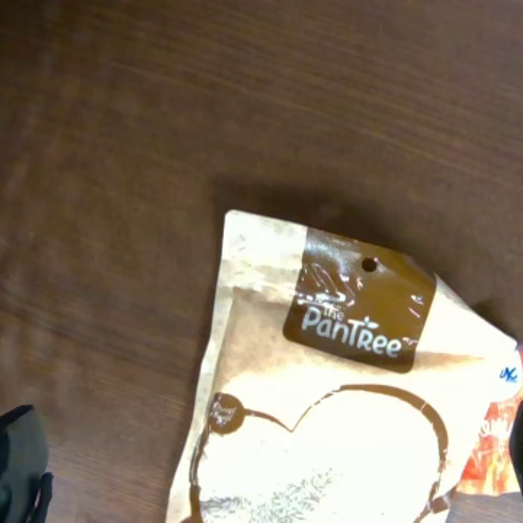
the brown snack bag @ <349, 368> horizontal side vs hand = right
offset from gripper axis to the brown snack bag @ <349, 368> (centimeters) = 3.6 to the right, 8.5 down
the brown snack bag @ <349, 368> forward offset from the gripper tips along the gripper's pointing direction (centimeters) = 12.5
